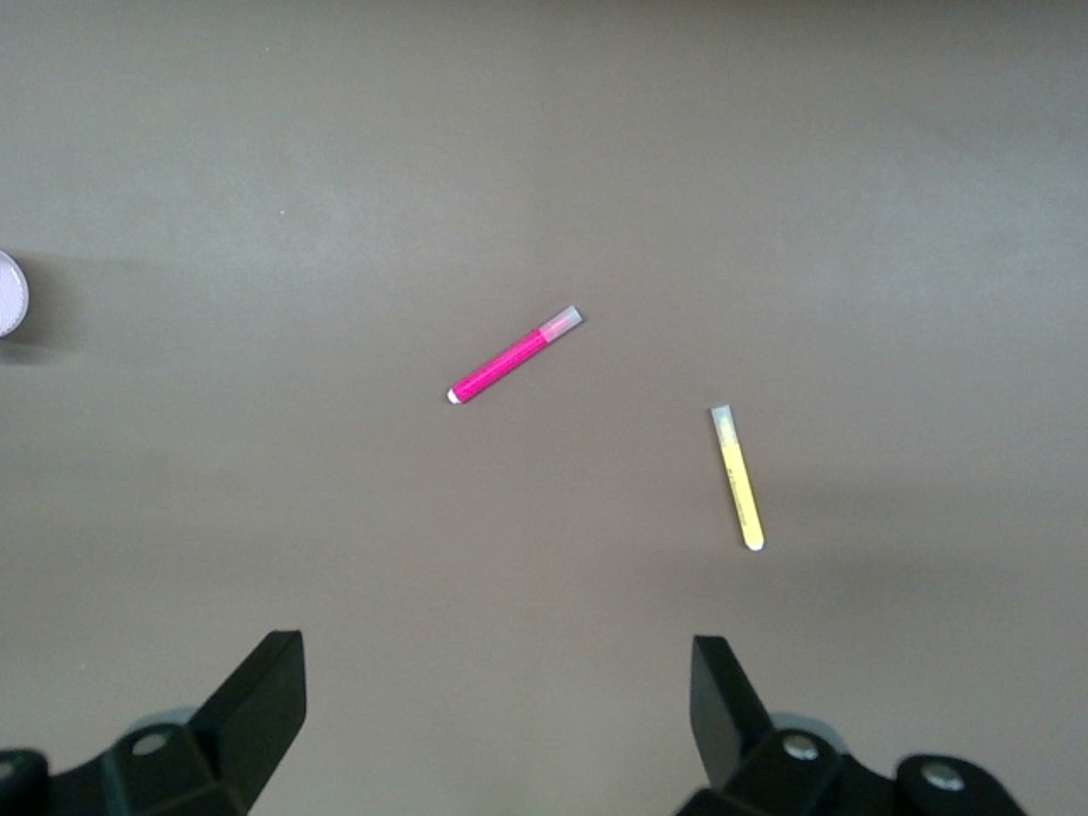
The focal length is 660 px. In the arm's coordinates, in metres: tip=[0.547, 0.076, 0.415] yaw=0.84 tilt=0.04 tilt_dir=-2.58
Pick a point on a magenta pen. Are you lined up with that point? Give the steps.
Magenta pen: at (568, 318)
Going straight down, the gripper lands at: (549, 427)
Error right in the picture ~ 0.017 m
Error up in the picture ~ 0.096 m
Picture right, in the arm's axes = (cos(yaw), sin(yaw)) = (cos(0.84), sin(0.84)) = (0.667, 0.745)
Picture up, in the arm's axes = (-sin(yaw), cos(yaw)) = (-0.745, 0.667)
Move = error right * picture right + error up * picture up = 0.017 * (0.667, 0.745) + 0.096 * (-0.745, 0.667) = (-0.060, 0.077) m
Goal = tip + move = (0.547, 0.076) + (-0.060, 0.077) = (0.487, 0.153) m
Distance to move = sqrt((-0.060)**2 + 0.077**2) = 0.098 m
Lined up (within 0.02 m)? 0.098 >= 0.02, so no
